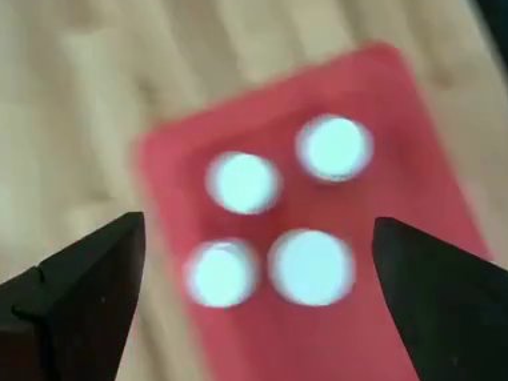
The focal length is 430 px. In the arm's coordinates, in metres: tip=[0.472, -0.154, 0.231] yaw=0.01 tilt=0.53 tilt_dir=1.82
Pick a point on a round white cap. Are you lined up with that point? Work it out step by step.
Round white cap: pixel (311, 260)
Where the gripper would land: (283, 238)
Offset right in the image: about 0.017 m
Offset up in the image: about -0.012 m
Image right, in the arm's axes = (cos(yaw), sin(yaw)) = (cos(0.01), sin(0.01)) = (1.000, 0.010)
Image up, in the arm's axes = (-sin(yaw), cos(yaw)) = (-0.010, 1.000)
Move = offset right * image right + offset up * image up = 0.017 * (1.000, 0.010) + (-0.012) * (-0.010, 1.000) = (0.017, -0.012) m
Target = tip + move = (0.472, -0.154) + (0.017, -0.012) = (0.489, -0.166) m
Distance to move = sqrt(0.017^2 + (-0.012)^2) = 0.021 m
Lined up (within 0.02 m)? 0.021 >= 0.02, so no
